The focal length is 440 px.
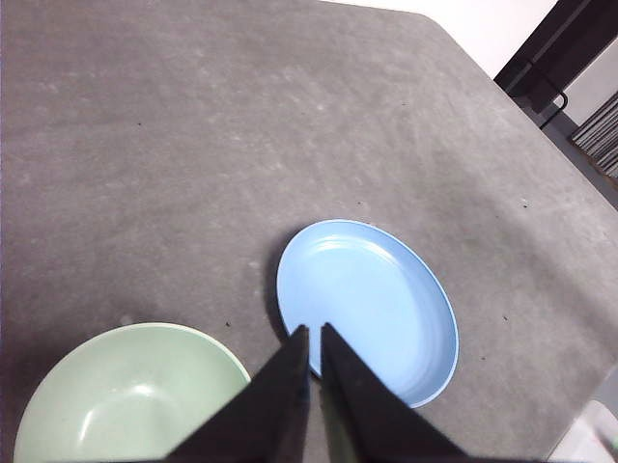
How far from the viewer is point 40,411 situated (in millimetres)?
254

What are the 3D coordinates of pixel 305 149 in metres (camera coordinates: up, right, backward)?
(0.106, -0.014, -0.563)

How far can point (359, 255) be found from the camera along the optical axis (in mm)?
486

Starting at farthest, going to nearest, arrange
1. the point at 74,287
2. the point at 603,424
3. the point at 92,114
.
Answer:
1. the point at 603,424
2. the point at 92,114
3. the point at 74,287

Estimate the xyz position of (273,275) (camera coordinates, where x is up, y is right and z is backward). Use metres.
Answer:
(-0.042, -0.041, -0.425)

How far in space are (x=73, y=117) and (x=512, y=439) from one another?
0.537 meters

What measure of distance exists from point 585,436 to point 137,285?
49.0 centimetres

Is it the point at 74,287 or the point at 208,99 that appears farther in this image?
the point at 208,99

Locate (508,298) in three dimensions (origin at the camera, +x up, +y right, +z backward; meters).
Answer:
(-0.085, 0.245, -0.562)

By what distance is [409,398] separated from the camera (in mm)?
391

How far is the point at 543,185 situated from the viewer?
797 millimetres

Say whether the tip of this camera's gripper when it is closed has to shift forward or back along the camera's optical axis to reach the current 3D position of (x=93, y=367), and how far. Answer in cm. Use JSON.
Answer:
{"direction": "forward", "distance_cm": 16.3}

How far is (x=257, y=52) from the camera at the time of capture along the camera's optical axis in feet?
2.118

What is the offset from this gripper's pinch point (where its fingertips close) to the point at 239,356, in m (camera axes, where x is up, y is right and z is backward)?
(-0.074, -0.064, -0.241)

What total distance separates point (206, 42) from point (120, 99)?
0.184m

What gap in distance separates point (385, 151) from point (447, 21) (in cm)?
68.8

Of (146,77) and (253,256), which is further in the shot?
(146,77)

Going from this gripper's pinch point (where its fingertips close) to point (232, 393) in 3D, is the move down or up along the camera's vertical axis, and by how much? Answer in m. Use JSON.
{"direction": "down", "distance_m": 0.086}

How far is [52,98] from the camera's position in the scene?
0.436 meters

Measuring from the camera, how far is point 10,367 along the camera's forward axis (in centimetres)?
29.6

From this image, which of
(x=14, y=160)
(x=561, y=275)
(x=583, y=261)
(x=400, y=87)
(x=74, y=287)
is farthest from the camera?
(x=400, y=87)

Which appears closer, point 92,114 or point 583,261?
point 92,114

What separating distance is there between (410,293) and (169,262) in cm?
25.6

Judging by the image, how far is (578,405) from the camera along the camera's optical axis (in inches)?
19.76

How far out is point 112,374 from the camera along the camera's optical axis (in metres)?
0.301

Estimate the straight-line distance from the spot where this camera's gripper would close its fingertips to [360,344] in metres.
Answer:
0.308

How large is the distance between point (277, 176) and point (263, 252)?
0.378 ft
